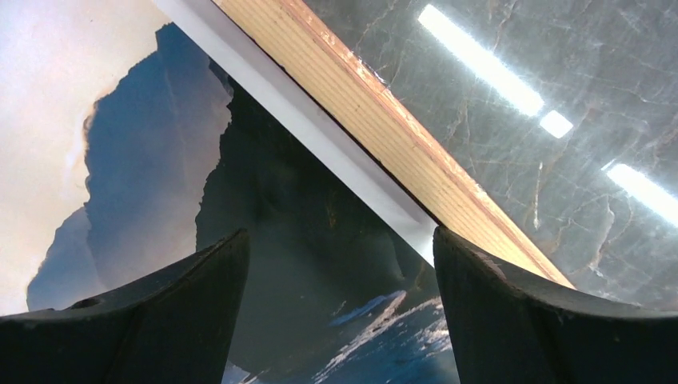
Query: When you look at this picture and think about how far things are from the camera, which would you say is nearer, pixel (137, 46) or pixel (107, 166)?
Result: pixel (137, 46)
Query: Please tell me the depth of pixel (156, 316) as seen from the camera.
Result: 74 millimetres
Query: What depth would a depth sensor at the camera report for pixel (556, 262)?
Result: 170 millimetres
